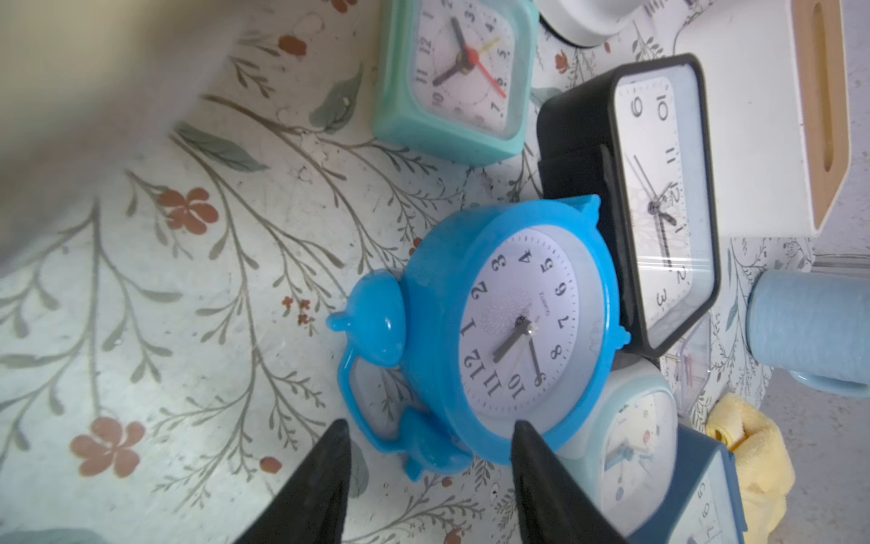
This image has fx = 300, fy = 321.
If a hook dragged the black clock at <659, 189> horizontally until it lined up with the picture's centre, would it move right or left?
Left.
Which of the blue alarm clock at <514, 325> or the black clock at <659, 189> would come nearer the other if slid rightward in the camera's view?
The blue alarm clock.
